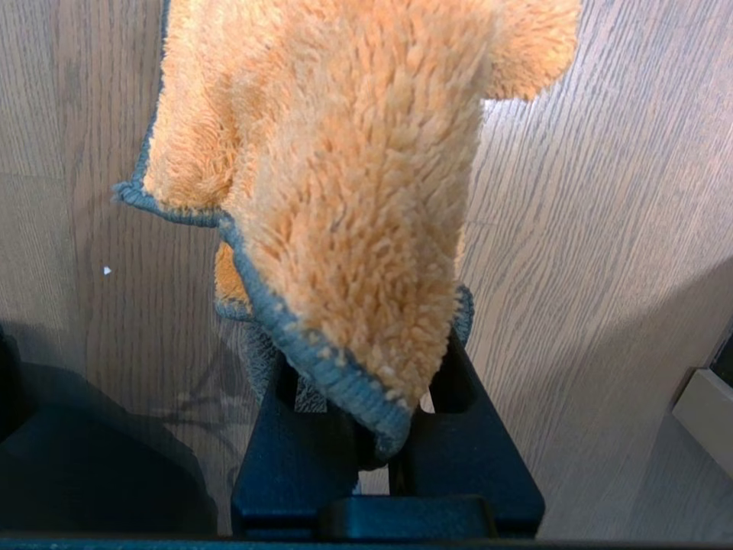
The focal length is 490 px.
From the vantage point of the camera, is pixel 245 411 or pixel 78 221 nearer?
pixel 78 221

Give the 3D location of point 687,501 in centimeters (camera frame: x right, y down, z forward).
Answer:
(35.0, 24.8, 56.6)

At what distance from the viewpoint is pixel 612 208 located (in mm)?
421

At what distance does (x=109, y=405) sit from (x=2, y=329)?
130 millimetres

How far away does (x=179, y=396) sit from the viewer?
1.616ft

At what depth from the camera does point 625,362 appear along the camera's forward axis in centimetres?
49.0

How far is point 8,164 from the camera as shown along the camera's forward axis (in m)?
0.385

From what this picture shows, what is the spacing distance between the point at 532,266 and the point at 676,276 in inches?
4.99

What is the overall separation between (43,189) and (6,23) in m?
0.128

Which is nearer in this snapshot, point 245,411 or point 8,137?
point 8,137

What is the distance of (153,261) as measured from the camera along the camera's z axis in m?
0.427

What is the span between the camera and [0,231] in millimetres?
410

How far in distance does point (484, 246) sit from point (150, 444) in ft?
1.342

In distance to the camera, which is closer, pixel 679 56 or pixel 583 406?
pixel 679 56

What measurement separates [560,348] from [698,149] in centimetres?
19.9

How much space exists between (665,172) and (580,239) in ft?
0.260

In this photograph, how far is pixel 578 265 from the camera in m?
0.443

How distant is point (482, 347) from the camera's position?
0.480 m

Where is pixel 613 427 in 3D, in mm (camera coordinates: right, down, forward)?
(251, 157, 524)

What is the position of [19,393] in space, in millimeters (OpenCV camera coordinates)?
(-371, 127, 484)

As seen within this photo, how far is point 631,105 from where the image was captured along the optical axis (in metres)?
0.385
